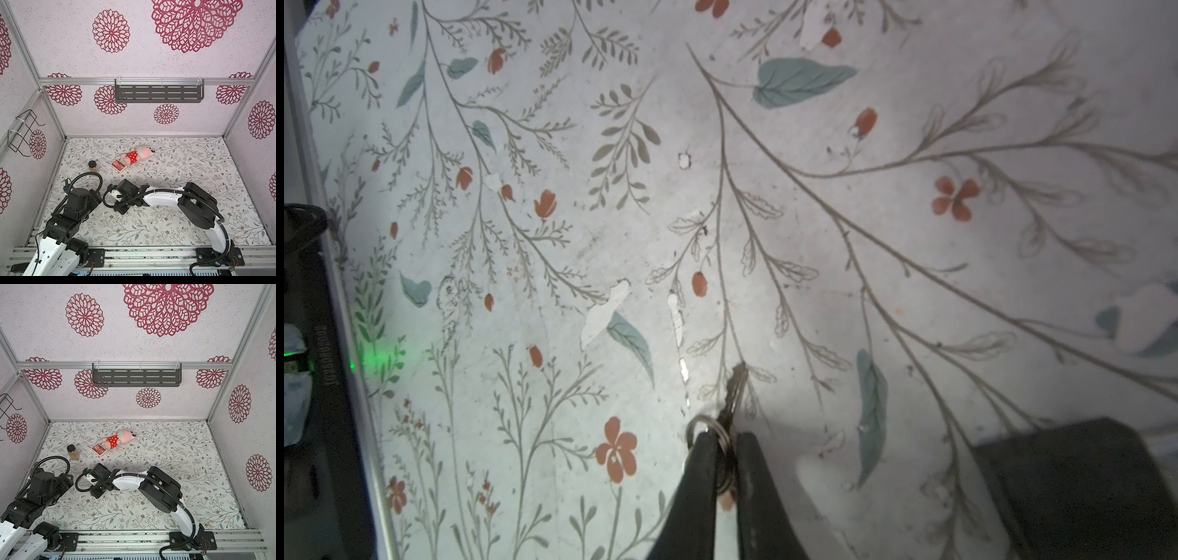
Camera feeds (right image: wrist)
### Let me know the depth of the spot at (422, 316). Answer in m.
I'd estimate 0.155 m.

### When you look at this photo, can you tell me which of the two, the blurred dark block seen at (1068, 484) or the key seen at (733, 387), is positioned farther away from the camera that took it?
The key.

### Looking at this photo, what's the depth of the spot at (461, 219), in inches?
I'd say 6.0 in.

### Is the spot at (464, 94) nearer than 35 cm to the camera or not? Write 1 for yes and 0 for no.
1

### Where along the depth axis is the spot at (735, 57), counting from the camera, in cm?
The depth is 11.3 cm.

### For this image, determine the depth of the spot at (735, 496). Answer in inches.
The depth is 3.9 in.

